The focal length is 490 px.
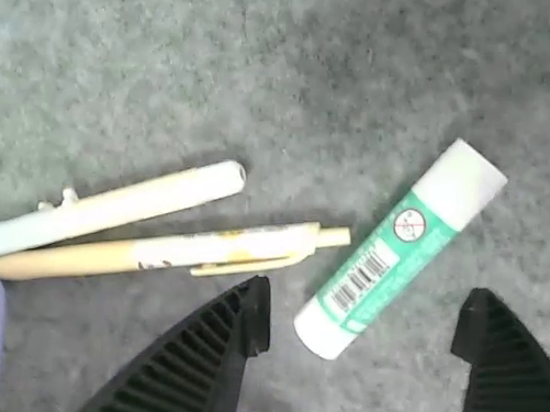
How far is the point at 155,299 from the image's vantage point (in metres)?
0.191

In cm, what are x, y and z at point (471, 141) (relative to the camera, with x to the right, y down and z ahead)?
(6.4, -2.1, 15.8)

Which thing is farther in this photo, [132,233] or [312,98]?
[132,233]

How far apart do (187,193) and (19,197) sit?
0.071m

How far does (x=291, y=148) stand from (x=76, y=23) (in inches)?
3.38

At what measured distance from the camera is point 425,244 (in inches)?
5.84

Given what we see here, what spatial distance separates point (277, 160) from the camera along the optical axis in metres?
0.172

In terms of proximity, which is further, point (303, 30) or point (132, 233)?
point (132, 233)

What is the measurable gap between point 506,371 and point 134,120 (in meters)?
0.143

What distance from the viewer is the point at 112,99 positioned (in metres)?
0.181

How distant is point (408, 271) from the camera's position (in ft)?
0.498

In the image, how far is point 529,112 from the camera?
0.500ft

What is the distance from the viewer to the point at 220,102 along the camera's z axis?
6.80 inches

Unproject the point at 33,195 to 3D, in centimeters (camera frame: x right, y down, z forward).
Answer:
(-9.0, -0.4, 19.4)

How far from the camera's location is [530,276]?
0.161 meters

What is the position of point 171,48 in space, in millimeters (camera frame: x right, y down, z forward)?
(-35, -53, 173)

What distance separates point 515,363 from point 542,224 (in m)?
0.080

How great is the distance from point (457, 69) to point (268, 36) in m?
0.062

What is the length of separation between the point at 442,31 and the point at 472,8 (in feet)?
0.036

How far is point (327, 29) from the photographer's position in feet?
0.528
